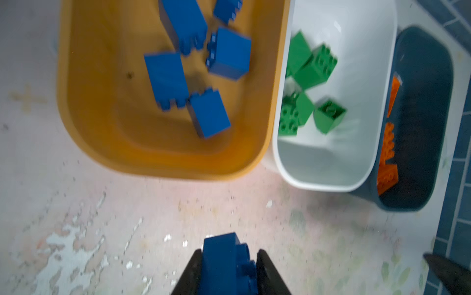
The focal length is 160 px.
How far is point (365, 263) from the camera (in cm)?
34.3
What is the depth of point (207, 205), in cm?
21.7
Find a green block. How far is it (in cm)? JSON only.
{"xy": [329, 114], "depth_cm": 24.1}
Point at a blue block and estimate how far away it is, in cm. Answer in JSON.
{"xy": [228, 62], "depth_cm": 17.3}
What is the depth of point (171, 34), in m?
0.171
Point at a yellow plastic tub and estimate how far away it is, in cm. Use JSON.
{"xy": [143, 140], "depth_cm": 18.2}
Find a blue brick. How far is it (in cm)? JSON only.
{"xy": [167, 79], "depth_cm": 15.5}
